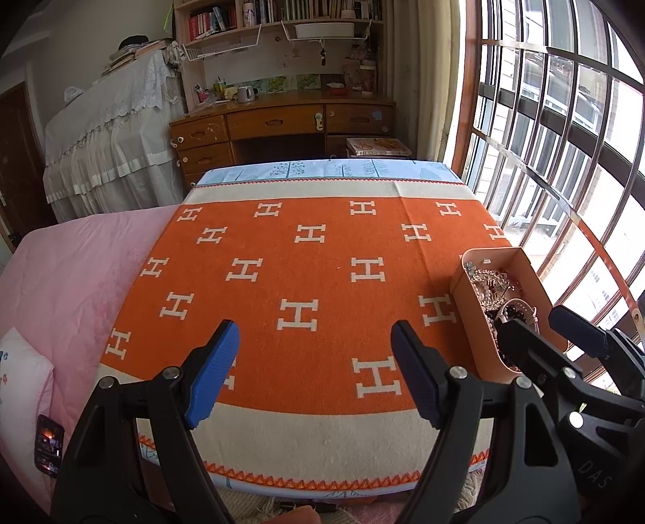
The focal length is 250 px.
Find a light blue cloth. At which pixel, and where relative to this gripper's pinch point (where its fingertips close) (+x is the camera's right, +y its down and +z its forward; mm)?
(323,169), offset (18, -235, 437)

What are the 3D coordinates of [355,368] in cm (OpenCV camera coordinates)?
(4.1, 12.0, 23.7)

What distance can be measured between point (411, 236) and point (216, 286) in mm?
307

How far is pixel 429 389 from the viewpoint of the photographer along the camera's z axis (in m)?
0.068

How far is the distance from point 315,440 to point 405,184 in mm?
496

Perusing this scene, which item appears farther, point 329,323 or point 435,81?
point 435,81

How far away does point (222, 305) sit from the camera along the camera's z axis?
302 millimetres

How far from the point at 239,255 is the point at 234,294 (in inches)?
2.96

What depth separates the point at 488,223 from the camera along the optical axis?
0.394 m

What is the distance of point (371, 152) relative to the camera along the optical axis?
90.0 cm

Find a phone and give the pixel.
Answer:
(49,444)

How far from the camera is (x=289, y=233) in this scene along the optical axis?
39.9 centimetres

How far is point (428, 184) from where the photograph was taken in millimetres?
502

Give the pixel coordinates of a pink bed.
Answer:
(69, 274)

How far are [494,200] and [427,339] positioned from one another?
2.533 ft

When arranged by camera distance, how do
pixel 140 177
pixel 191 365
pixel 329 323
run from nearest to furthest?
pixel 191 365 < pixel 329 323 < pixel 140 177

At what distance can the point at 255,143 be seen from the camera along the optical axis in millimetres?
1193

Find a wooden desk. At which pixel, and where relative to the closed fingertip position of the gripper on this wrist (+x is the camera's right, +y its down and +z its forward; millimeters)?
(282,121), offset (-164, -677, 949)

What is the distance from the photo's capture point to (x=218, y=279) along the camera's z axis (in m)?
0.335

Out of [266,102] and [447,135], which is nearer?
[447,135]

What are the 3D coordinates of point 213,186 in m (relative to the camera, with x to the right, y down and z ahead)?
(-0.246, -0.161, 0.545)
